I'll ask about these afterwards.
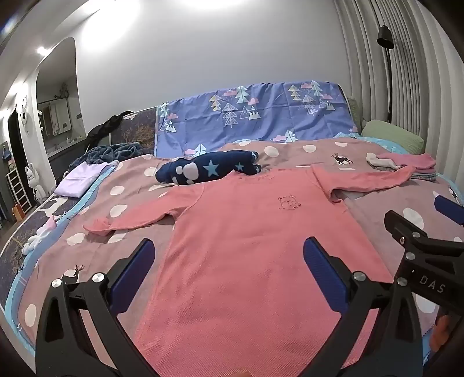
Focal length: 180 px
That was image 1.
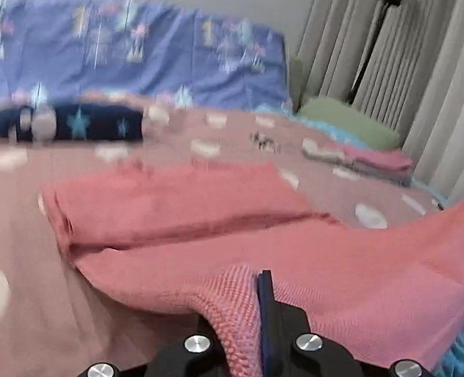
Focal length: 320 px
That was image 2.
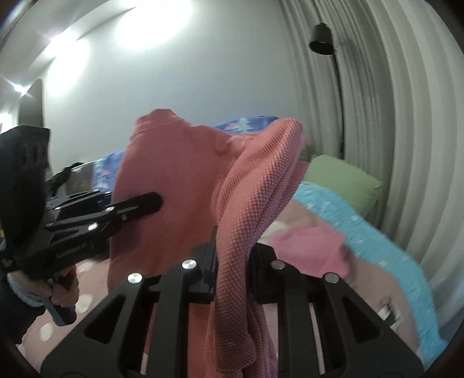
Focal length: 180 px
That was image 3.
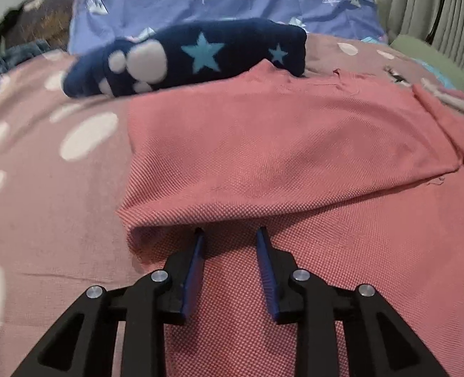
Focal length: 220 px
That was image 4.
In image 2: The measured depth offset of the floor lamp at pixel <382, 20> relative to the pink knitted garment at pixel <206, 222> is 90.0 cm.
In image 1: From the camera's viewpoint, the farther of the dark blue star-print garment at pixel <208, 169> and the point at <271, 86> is the point at <271, 86>.
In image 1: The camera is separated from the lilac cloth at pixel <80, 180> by 67.2 cm.
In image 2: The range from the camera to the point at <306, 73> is 183.5 cm.
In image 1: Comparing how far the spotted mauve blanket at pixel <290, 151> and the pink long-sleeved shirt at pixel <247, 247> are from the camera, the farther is the spotted mauve blanket.
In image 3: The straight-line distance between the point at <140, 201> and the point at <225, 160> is 8.0 cm.
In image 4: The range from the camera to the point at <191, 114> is 18.1 cm.
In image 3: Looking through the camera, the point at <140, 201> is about 12.7 cm away.
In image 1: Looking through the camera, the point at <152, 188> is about 64.6 cm away.
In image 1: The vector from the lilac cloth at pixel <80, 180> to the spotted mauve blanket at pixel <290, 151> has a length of 107.1 cm.
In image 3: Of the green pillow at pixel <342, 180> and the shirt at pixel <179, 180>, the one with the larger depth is the green pillow.
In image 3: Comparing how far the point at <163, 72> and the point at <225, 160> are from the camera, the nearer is the point at <225, 160>.
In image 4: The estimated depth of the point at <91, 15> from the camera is 52.3 cm.
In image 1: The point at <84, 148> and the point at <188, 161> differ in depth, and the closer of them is the point at <188, 161>.
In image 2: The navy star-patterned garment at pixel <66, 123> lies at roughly 57.9 cm from the camera.
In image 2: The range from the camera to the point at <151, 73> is 123.2 cm.
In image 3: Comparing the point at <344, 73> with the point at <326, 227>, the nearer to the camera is the point at <326, 227>.
